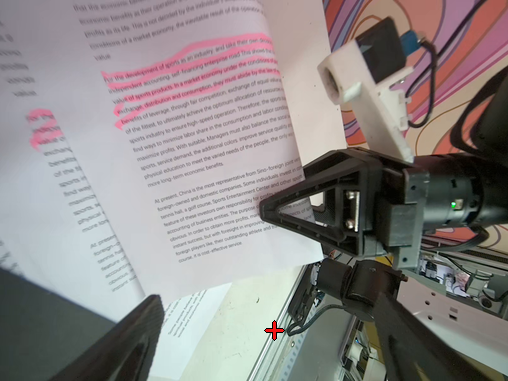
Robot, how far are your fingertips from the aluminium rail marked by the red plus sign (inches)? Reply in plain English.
About 12.3in straight-line.
